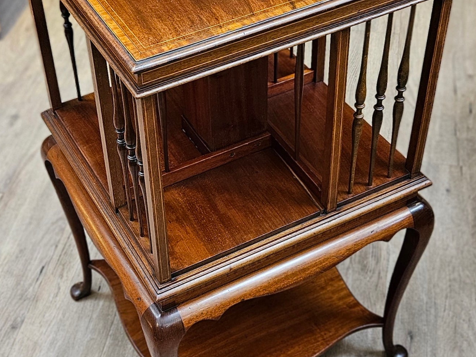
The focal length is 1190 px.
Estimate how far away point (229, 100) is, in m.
1.73
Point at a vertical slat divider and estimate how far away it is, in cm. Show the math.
Pixel: (153, 184)
Edge pixels: (146, 98), (162, 282)
Apparent size = √((162 − 146)² + (282 − 98)²) = 185 px
Physical size ≈ 23.8 cm
Depth = focal length × physical size / apparent size = 1190 × 23.8 / 185 = 153.1 cm
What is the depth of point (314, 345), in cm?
201.6
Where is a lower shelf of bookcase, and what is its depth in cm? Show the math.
Pixel: (253, 336)
Edge pixels: (140, 353), (380, 316)
Apparent size = √((380 − 140)² + (353 − 316)²) = 243 px
Physical size ≈ 41.5 cm
Depth = focal length × physical size / apparent size = 1190 × 41.5 / 243 = 203.2 cm
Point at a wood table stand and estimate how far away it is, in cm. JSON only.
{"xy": [234, 106], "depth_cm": 174.5}
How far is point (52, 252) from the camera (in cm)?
235.2
